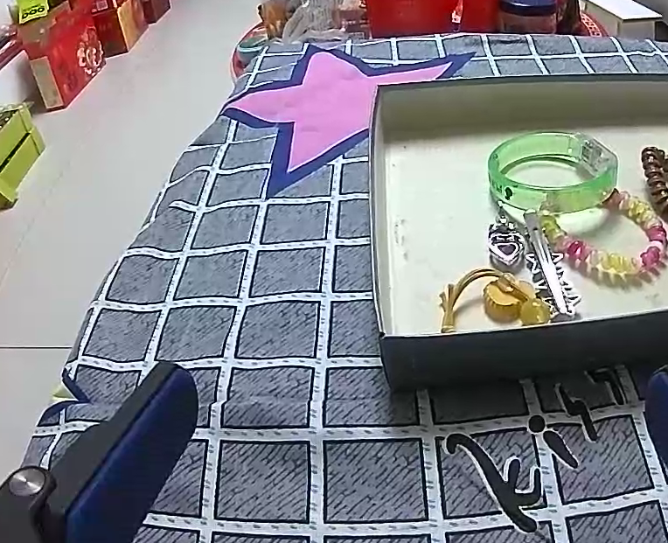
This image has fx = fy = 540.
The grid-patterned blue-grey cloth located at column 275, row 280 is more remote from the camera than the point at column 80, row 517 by 8.3in.
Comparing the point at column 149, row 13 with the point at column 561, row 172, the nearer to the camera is the point at column 561, row 172.
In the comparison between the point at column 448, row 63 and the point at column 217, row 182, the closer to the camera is the point at column 217, row 182.
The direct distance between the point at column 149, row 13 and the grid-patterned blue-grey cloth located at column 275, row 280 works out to 110.5in.
